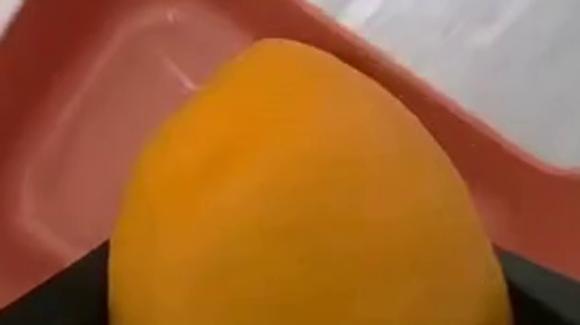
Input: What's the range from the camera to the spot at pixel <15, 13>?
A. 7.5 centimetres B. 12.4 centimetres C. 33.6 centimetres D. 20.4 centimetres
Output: D
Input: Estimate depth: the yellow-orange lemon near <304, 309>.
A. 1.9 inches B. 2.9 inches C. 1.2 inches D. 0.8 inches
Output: B
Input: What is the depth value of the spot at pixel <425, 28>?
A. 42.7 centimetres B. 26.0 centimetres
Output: B
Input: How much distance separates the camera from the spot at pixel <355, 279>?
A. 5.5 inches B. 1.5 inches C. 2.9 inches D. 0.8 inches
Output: C
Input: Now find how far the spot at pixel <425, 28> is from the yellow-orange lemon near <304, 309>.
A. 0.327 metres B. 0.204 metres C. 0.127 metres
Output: B
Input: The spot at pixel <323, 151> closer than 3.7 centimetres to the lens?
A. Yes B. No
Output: B
